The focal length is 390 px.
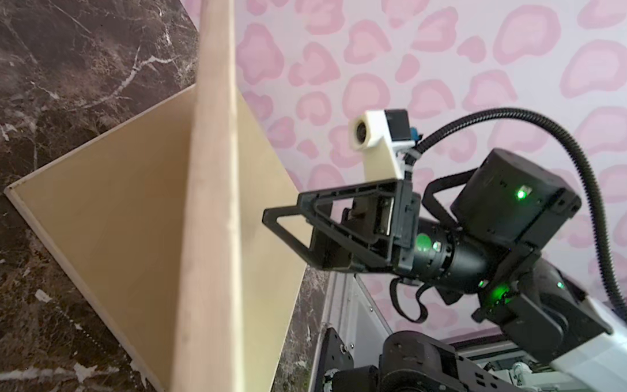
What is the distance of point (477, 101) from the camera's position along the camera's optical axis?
0.676 meters

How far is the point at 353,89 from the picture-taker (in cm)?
68.3

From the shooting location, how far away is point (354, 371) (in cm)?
49.8

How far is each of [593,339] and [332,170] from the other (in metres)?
0.437

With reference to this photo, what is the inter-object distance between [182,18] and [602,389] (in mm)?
616

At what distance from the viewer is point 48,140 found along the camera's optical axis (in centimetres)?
27.3

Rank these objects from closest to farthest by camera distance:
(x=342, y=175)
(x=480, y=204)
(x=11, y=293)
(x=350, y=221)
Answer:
(x=11, y=293), (x=350, y=221), (x=480, y=204), (x=342, y=175)

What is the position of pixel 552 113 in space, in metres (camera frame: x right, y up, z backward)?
(0.321, 0.104, -0.673)

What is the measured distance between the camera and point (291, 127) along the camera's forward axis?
2.367 ft

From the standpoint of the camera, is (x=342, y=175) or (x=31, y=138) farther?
(x=342, y=175)

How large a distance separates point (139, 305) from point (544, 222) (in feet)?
1.107

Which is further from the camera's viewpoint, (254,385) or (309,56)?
(309,56)

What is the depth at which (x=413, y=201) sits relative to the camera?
0.353 m

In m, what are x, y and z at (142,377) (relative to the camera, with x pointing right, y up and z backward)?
(-0.131, -0.133, -0.269)

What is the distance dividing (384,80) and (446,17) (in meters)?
0.105

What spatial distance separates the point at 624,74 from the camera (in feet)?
2.109

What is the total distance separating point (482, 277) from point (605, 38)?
395 millimetres

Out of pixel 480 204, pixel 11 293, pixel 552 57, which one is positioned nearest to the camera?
pixel 11 293

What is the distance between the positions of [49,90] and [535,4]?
1.986 ft

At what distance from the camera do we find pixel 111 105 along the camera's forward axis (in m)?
0.356

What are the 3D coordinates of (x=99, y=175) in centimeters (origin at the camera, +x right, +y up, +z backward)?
(-18.3, 1.8, -30.0)

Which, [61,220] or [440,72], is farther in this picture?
[440,72]

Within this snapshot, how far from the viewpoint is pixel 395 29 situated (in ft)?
2.106
